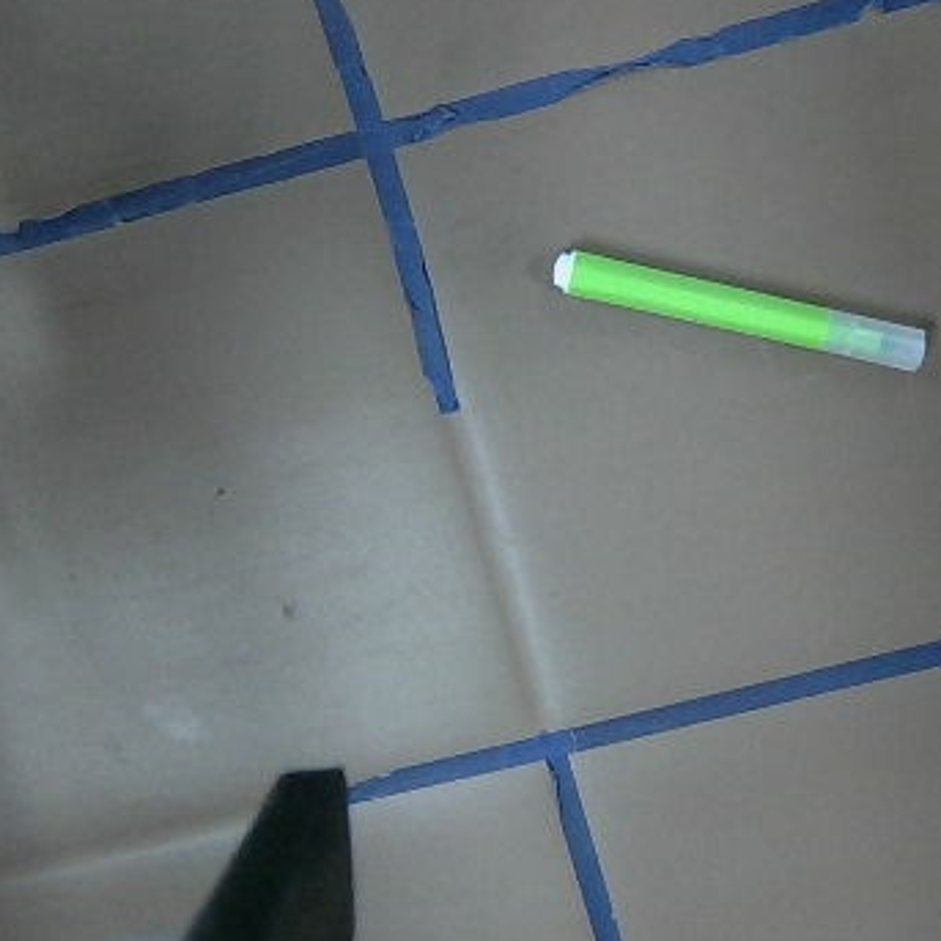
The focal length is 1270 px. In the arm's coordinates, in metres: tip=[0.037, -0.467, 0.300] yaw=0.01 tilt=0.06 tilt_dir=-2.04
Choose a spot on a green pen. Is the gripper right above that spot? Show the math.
Green pen: pixel (742, 305)
Where the gripper would land: (693, 374)
Error right in the image ≈ 0.016 m
Error up in the image ≈ 0.027 m
Image right, in the arm's axes = (cos(yaw), sin(yaw)) = (cos(0.01), sin(0.01)) = (1.000, 0.010)
Image up, in the arm's axes = (-sin(yaw), cos(yaw)) = (-0.010, 1.000)
Move = error right × image right + error up × image up = 0.016 × (1.000, 0.010) + 0.027 × (-0.010, 1.000) = (0.016, 0.027) m
Target = tip + move = (0.037, -0.467) + (0.016, 0.027) = (0.053, -0.440) m
Length of the move = √(0.016² + 0.027²) = 0.031 m
Lined up (within 0.02 m)? 0.031 ≥ 0.02, so no
